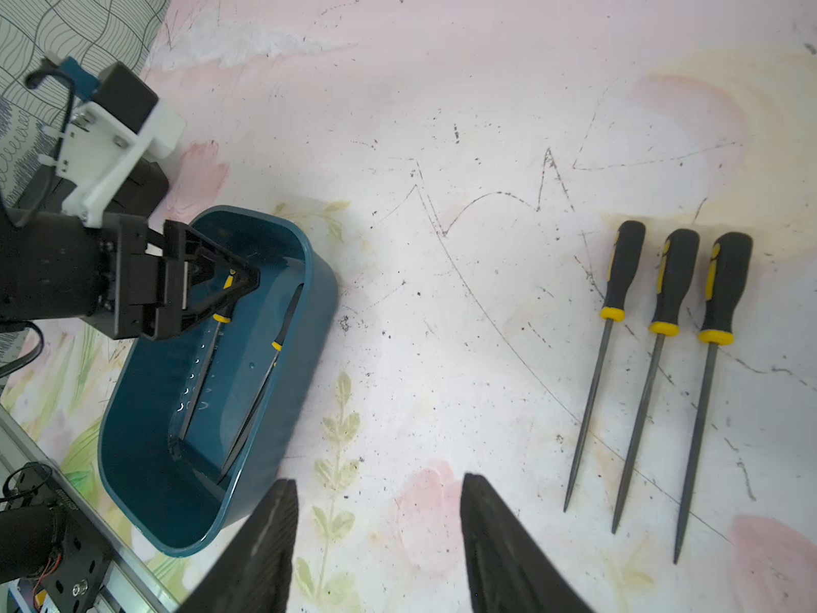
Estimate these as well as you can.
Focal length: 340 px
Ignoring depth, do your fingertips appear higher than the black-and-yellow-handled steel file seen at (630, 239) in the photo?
no

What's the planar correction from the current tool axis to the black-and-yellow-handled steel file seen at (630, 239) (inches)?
right 6.4 inches, up 0.9 inches

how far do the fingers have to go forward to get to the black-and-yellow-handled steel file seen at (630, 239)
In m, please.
0.151 meters

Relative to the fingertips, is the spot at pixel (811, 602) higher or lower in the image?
lower

